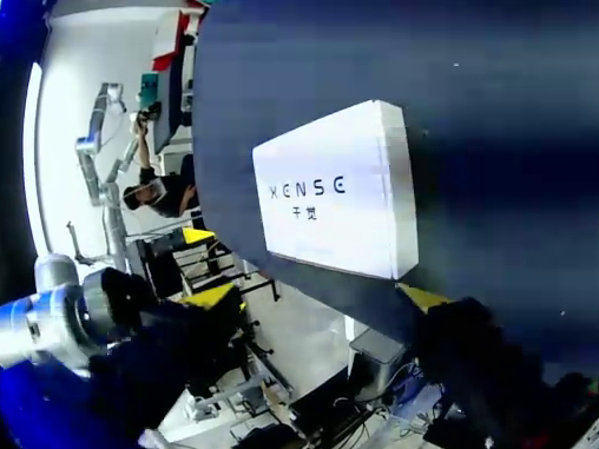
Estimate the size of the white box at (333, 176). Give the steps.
Physical size ≈ 14.9 cm
Endpoints: (325, 117), (348, 272)
Size in the image = √((348 − 325)² + (272 − 117)²) = 157 px
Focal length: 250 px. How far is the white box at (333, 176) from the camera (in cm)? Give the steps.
Distance from the camera = focal length × physical size / size in the image = 250 × 14.9 / 157 = 23.7 cm
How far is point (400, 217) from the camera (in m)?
0.191
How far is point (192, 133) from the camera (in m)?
0.735
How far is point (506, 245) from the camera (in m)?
0.145
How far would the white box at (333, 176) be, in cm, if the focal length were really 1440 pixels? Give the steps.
Distance from the camera = focal length × physical size / size in the image = 1440 × 14.9 / 157 = 136.7 cm
